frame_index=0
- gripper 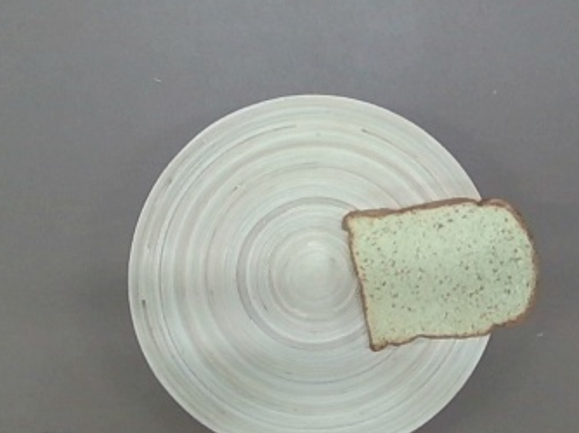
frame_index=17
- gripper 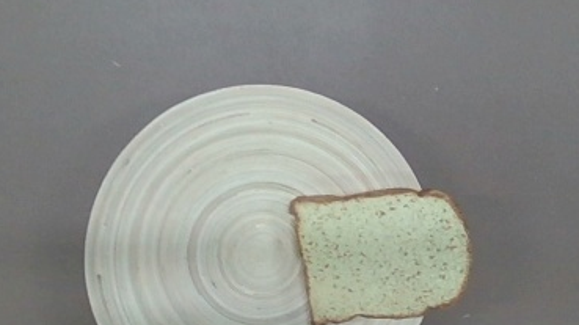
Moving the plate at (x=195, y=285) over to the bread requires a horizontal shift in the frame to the right.
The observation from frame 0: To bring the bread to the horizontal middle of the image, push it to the left.
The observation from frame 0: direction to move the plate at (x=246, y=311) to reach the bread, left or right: right
